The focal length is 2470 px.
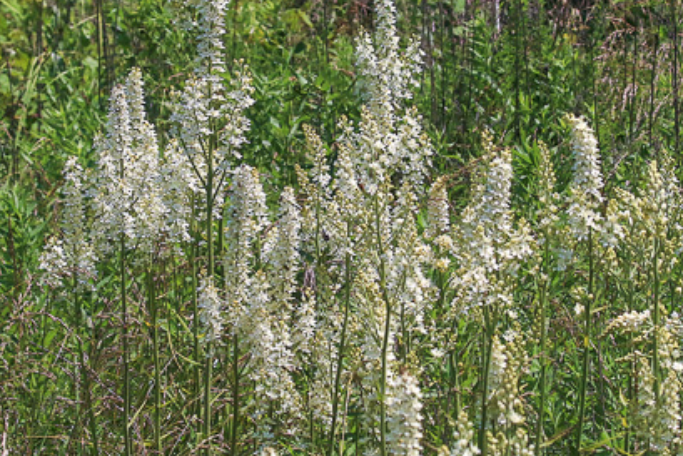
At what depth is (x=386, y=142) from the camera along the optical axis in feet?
23.6

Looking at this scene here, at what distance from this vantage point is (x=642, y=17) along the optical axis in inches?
566

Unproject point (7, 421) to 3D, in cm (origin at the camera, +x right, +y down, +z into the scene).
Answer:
(-100, 58, 739)

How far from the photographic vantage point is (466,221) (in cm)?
650

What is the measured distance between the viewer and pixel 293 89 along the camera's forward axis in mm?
12361

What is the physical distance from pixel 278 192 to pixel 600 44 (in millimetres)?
2632

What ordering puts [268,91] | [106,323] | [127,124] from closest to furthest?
1. [127,124]
2. [106,323]
3. [268,91]

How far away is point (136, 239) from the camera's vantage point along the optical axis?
7772mm

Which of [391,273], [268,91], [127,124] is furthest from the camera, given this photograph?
[268,91]

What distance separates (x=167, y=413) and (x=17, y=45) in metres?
6.64

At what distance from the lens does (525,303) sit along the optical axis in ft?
29.3

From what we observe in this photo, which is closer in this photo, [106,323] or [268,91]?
[106,323]

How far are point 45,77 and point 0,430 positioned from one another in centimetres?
556

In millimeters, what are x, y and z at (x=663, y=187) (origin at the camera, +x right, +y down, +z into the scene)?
(1041, -129, 7969)

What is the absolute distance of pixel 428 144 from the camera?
27.1 ft

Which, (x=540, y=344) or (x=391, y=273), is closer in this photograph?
(x=391, y=273)

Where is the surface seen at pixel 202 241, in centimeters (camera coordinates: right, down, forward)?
(-47, 5, 842)

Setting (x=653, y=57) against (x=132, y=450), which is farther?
(x=653, y=57)

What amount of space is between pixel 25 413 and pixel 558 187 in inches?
138

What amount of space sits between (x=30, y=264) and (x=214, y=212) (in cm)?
171

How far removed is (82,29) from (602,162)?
414 cm

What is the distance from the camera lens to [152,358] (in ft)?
26.8

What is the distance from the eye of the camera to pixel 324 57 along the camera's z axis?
520 inches
